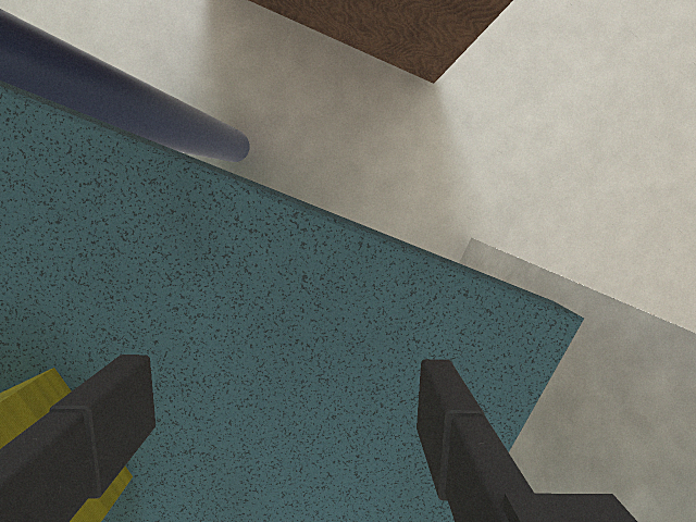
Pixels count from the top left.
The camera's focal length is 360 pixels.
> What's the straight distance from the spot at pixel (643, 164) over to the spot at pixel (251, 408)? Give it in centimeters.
131.3
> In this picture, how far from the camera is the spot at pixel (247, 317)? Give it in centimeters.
16.8
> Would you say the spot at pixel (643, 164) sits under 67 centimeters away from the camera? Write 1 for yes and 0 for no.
0
